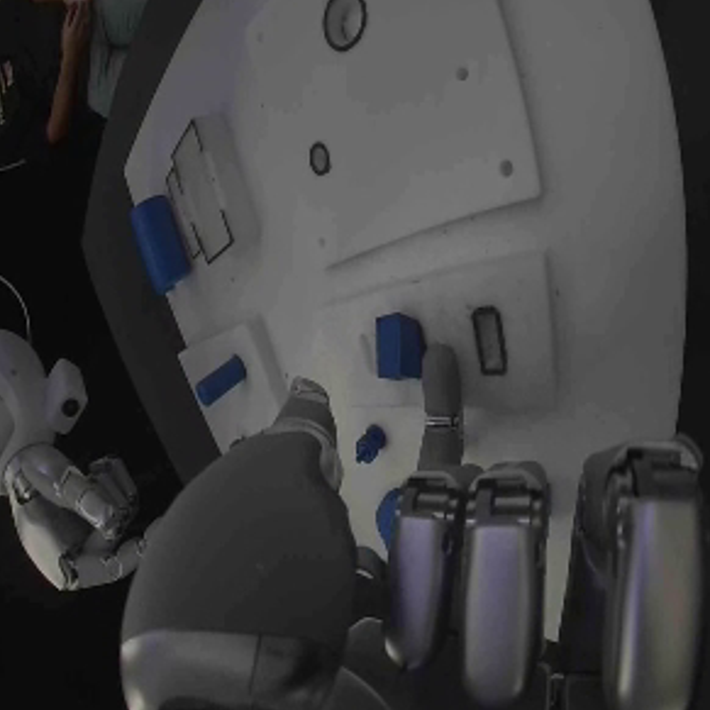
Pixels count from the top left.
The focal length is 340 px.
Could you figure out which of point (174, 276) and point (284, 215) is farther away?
point (174, 276)
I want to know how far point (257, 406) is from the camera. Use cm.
25.4
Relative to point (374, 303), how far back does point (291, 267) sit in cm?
3.7
